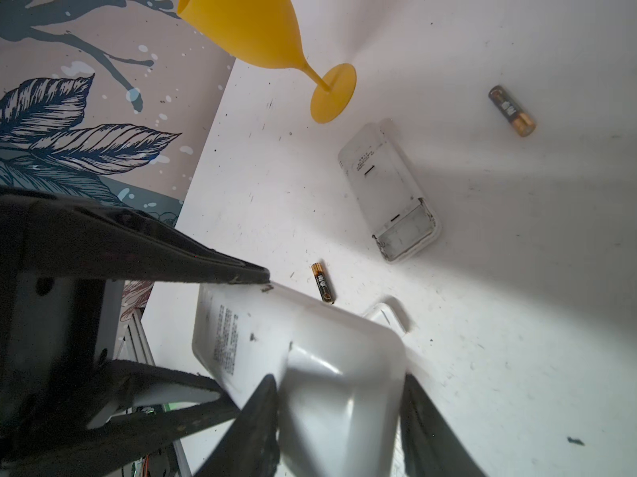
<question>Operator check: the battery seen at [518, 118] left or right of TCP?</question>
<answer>Right, judging by the image.</answer>
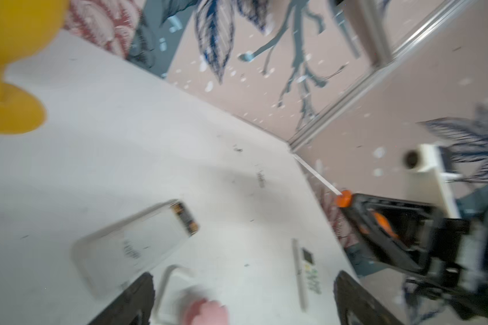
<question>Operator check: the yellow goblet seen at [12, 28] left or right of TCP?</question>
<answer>Left, judging by the image.</answer>
